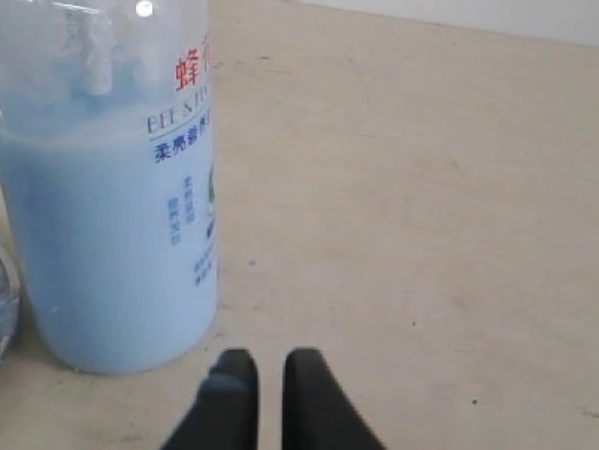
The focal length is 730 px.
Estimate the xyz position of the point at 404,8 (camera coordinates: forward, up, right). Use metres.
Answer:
(0.611, 0.180, 0.087)

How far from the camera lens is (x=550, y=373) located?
0.324 meters

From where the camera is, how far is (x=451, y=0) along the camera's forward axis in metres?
0.592

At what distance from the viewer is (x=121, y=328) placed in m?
0.301

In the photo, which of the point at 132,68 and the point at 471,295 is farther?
the point at 471,295

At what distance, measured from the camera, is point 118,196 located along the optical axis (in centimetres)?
26.1

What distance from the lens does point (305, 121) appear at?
48.8 centimetres

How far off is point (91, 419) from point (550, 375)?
19.4 centimetres

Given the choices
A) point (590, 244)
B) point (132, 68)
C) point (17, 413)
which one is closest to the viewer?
point (132, 68)

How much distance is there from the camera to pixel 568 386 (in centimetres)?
31.9

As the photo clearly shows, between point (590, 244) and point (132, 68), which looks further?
point (590, 244)

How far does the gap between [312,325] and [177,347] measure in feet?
0.210

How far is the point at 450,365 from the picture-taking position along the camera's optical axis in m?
0.326

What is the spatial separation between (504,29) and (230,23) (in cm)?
22.2

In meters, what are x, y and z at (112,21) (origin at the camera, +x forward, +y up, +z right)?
(0.232, 0.065, -0.059)

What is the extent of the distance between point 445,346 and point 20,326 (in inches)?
7.68

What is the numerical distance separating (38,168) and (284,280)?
14.7cm

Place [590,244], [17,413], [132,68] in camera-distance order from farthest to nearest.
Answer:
[590,244] > [17,413] > [132,68]

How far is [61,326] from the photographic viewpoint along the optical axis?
1.000 feet

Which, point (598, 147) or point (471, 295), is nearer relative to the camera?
point (471, 295)

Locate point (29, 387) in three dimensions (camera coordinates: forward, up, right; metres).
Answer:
(0.313, -0.069, -0.115)

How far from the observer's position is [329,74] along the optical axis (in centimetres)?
54.2

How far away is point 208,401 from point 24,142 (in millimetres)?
182
